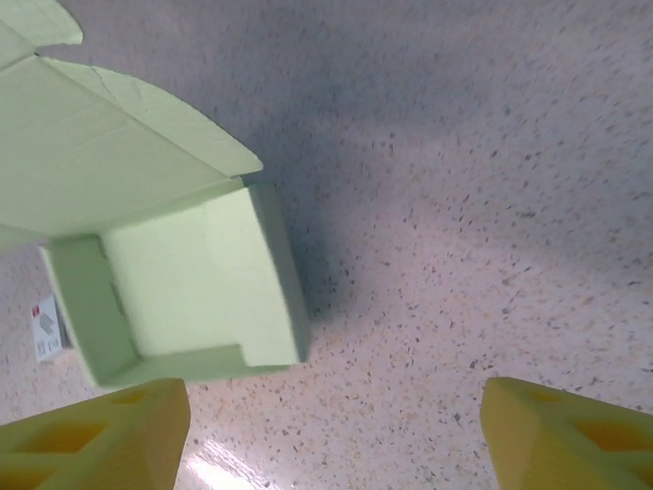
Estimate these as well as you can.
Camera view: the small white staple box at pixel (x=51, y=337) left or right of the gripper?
left
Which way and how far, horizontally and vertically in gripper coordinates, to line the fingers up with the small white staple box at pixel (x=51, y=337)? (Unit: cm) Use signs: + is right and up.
-24.0, -14.6
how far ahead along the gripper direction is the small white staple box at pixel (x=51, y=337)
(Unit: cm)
20.2
